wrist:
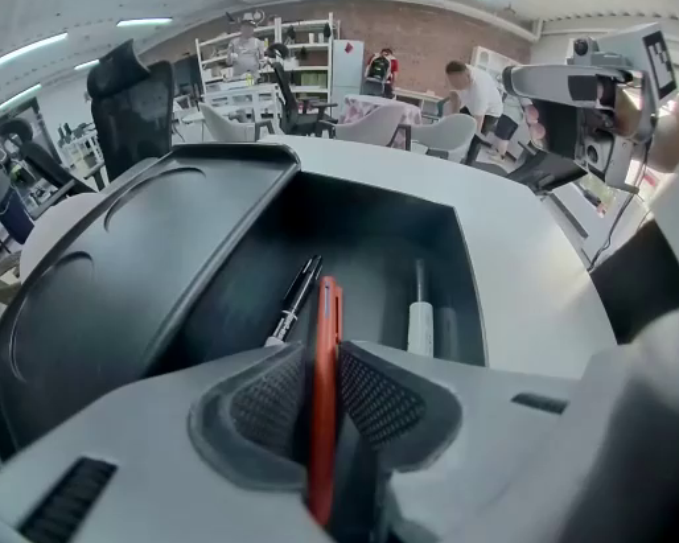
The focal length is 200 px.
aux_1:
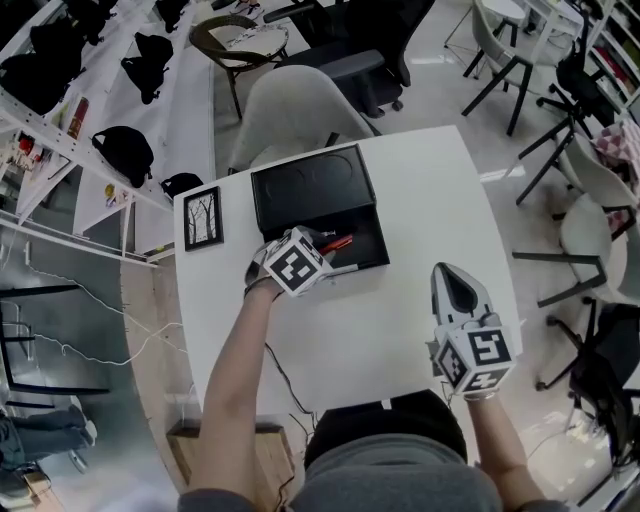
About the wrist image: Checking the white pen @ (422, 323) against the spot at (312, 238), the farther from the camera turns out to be the spot at (312, 238).
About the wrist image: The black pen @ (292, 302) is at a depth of 12.4 centimeters.
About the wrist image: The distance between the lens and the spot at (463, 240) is 11.1 centimeters.
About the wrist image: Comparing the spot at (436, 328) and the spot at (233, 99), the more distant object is the spot at (233, 99).
